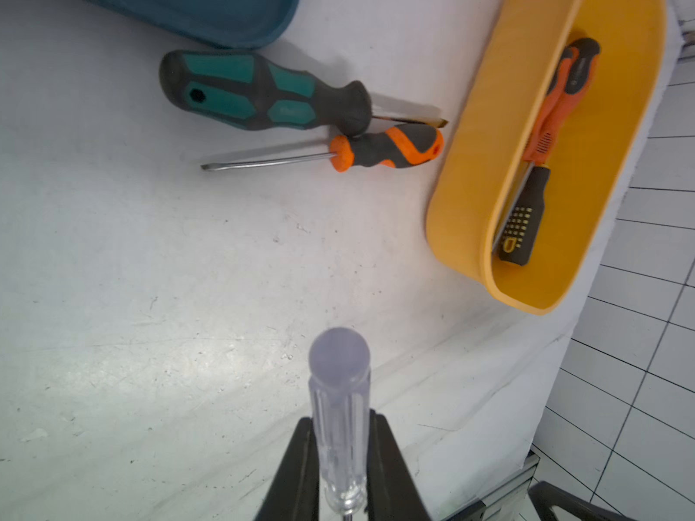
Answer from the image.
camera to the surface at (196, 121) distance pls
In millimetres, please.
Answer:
136 millimetres.
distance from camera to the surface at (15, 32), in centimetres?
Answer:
9.8 centimetres.
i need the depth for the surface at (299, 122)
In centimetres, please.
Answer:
14.1 centimetres.
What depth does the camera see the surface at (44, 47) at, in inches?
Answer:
4.1 inches.
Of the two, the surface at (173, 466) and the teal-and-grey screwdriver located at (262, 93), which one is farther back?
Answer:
The surface at (173, 466).
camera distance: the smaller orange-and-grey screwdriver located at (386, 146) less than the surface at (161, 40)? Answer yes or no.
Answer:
No.
